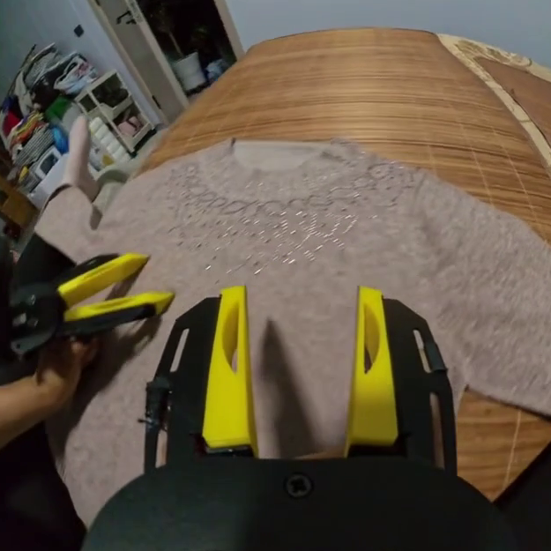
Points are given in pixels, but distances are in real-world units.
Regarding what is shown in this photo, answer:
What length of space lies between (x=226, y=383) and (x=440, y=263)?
20.8 centimetres

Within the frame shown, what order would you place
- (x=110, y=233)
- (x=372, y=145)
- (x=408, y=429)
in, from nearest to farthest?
(x=408, y=429) < (x=372, y=145) < (x=110, y=233)

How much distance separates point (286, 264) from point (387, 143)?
227 millimetres

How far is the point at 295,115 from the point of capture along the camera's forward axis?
14.87 inches

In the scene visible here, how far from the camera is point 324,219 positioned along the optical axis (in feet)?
0.814

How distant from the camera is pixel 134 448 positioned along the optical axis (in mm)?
191

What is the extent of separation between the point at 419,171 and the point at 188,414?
311 millimetres

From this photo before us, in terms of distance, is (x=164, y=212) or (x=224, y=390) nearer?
(x=224, y=390)

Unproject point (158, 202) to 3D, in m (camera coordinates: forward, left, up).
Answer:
(0.343, 0.177, 0.111)

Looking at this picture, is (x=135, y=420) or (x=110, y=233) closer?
(x=135, y=420)

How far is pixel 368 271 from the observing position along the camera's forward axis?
209mm

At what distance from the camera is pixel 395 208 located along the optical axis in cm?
23.1

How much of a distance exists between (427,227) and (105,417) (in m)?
0.402

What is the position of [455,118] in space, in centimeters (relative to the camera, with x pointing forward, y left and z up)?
(28.8, -28.0, 26.3)

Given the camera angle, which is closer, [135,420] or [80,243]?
[135,420]

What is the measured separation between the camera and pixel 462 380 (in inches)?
5.40

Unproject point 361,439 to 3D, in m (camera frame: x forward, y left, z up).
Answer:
(0.055, -0.023, -0.044)

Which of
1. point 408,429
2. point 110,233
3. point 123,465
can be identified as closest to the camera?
point 408,429

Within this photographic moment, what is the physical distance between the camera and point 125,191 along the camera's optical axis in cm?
38.6

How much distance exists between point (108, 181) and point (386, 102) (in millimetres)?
669

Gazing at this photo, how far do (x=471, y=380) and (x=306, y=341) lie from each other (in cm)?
13.8

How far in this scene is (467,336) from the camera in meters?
0.154

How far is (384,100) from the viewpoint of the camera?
13.68 inches
